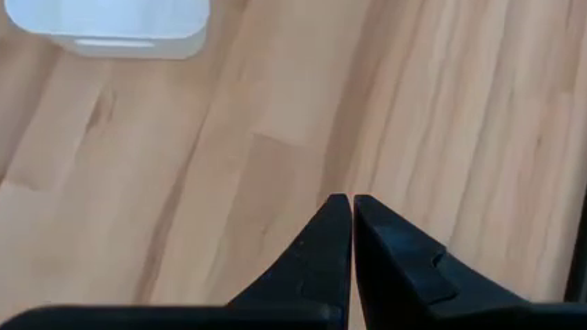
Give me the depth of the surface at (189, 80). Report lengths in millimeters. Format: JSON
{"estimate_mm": 400}
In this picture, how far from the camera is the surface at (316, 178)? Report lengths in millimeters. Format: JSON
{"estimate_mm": 413}
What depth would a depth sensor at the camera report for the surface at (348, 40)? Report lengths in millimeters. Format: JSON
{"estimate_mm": 422}
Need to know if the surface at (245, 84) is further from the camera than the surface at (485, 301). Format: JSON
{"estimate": true}
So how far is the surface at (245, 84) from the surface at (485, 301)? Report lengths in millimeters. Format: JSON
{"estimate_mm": 365}
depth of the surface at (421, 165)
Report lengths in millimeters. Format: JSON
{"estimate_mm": 428}
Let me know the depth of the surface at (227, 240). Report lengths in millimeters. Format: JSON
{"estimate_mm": 399}
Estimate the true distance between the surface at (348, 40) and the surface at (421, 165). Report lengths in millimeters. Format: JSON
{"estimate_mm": 138}
